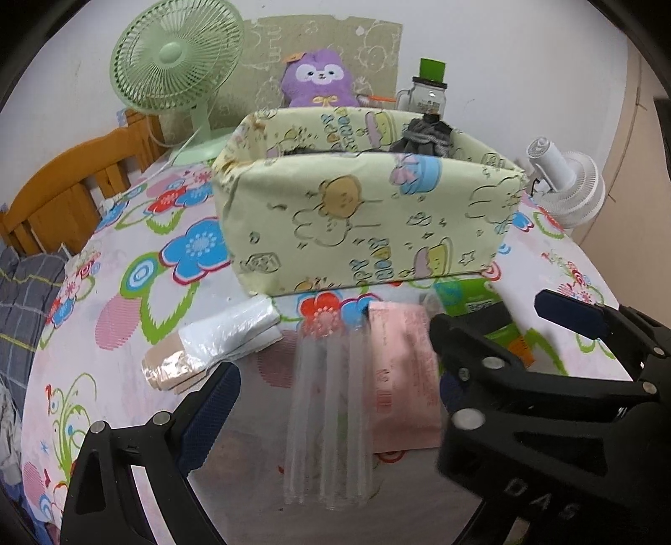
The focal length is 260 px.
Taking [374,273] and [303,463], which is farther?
[374,273]

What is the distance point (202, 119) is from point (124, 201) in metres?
0.21

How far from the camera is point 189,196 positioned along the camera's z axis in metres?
0.28

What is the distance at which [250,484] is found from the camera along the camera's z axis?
10.0 cm

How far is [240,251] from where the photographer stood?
13.2 cm

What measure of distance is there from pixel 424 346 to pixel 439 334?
0.04 meters

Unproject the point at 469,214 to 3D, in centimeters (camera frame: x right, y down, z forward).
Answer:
(8.3, -5.0, 14.3)

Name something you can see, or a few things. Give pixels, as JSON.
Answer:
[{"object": "clear wrapped pack", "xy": [331, 419]}]

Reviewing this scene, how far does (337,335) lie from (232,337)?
6.5 cm

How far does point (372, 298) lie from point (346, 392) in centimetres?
7.1

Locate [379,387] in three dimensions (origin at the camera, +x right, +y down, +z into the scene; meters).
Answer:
(0.022, 0.051, 0.131)

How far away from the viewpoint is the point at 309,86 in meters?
0.35

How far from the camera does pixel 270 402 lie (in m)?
0.13

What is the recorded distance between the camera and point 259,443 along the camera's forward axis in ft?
0.38

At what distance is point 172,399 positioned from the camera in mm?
125

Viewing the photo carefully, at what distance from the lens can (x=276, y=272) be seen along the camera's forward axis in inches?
5.91

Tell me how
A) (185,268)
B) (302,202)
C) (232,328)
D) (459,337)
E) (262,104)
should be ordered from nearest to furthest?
(459,337), (302,202), (232,328), (185,268), (262,104)

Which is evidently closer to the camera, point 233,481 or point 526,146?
point 233,481
